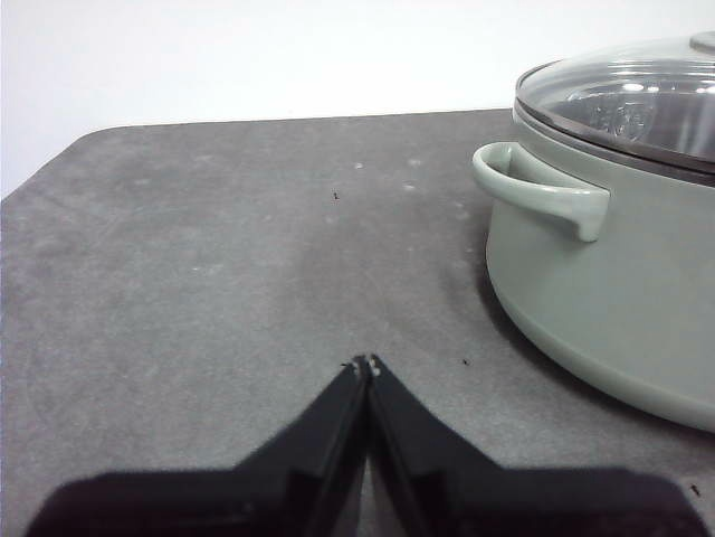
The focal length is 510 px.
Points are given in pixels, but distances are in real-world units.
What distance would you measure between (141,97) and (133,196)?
25.7 cm

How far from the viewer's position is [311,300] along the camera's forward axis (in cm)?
36.1

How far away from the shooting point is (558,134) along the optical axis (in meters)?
0.24

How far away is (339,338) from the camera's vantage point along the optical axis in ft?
1.07

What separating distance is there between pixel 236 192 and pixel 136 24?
32.0 centimetres

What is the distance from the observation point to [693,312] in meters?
0.21

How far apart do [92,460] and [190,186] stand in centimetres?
34.8

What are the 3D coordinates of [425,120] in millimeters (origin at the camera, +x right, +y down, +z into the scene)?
(83, -208, 709)

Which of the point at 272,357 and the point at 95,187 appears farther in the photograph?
the point at 95,187

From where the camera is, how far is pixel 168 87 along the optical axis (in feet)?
2.32

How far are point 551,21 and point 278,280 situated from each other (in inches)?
22.79

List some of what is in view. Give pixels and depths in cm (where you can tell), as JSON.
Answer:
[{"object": "sage-green steamer", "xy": [604, 302], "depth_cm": 24.0}, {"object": "glass lid", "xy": [626, 105]}]

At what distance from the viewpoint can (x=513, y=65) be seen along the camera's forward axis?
0.74m

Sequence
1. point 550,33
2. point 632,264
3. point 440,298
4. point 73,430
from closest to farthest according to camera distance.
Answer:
point 632,264, point 73,430, point 440,298, point 550,33

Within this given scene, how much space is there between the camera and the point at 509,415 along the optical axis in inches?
10.60

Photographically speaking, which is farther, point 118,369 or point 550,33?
point 550,33

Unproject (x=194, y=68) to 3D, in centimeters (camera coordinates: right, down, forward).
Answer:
(-23.4, -27.4, 69.8)

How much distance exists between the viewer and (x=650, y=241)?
21.1 centimetres
